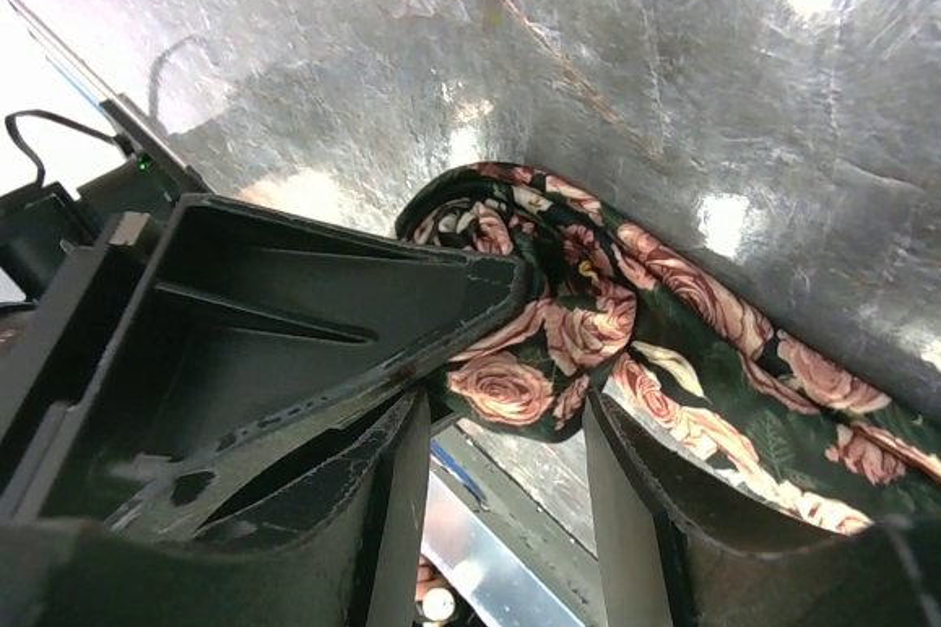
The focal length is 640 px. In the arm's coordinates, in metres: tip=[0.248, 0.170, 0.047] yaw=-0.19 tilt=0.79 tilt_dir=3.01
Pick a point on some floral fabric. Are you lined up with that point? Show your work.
Floral fabric: at (764, 411)
Spot straight below the gripper: (508, 408)
Gap right in the image ≈ 0.045 m
Gap up in the image ≈ 0.015 m
Image right, in the arm's axes = (cos(yaw), sin(yaw)) = (cos(-0.19), sin(-0.19)) = (0.982, -0.189)
Image up, in the arm's axes = (-sin(yaw), cos(yaw)) = (0.189, 0.982)
Move = gap right × image right + gap up × image up = 0.045 × (0.982, -0.189) + 0.015 × (0.189, 0.982) = (0.047, 0.006) m
New position = tip + move = (0.248, 0.170) + (0.047, 0.006) = (0.295, 0.176) m
Length of the move = √(0.047² + 0.006²) = 0.047 m
Lined up (within 0.02 m)? 0.047 ≥ 0.02, so no
